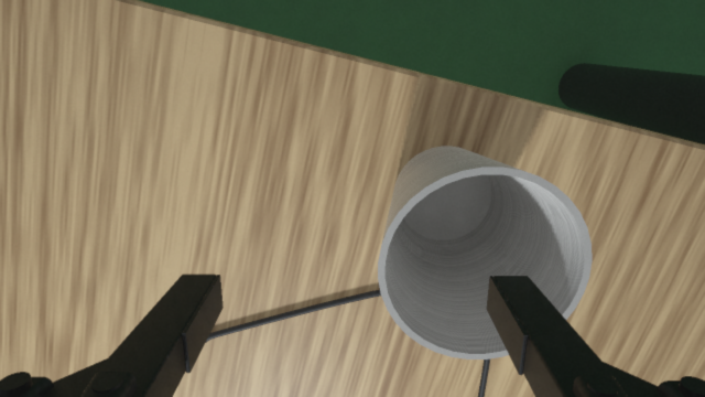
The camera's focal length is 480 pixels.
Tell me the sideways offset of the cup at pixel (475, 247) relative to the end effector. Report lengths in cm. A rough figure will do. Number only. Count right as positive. 7
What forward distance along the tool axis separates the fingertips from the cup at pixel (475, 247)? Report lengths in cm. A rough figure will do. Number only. 15
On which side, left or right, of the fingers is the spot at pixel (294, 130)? left
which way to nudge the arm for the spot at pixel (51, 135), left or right left
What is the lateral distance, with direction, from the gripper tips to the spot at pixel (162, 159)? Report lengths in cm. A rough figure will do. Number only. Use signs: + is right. -12
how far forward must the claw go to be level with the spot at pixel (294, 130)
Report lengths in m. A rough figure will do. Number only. 0.17
